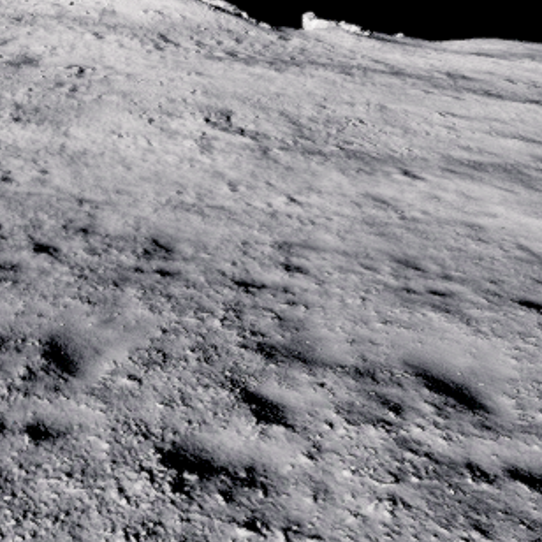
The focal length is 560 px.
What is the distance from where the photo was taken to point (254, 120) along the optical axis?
21.3 metres

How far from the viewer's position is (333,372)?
5989mm

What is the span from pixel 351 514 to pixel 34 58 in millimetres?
32002

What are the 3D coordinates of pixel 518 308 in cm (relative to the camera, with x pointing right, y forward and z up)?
(347, 791, -56)

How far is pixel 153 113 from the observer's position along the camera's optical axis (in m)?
21.6

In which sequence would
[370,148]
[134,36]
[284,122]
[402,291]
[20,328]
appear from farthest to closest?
[134,36], [284,122], [370,148], [402,291], [20,328]

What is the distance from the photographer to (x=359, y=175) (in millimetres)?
15556

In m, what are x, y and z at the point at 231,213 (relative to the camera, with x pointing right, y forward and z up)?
(-0.83, 12.05, 1.15)

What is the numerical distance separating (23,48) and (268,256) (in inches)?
1168

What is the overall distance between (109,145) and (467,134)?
12.4m

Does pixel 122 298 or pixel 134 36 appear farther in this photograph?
pixel 134 36

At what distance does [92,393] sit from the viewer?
5.37 metres

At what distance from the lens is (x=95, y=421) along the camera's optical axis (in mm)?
4933

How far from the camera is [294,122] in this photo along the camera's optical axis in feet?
70.0

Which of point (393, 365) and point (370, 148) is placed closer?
point (393, 365)

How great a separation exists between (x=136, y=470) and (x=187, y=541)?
0.87 m

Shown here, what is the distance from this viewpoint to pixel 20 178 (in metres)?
13.9

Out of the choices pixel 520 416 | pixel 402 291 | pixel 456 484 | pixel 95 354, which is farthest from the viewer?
pixel 402 291

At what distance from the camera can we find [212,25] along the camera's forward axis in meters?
45.3

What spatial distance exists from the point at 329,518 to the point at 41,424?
266cm

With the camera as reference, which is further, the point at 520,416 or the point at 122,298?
the point at 122,298

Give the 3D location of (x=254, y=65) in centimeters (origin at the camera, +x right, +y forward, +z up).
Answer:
(-92, 3241, 1109)

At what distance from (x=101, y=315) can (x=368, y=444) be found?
3.86 m
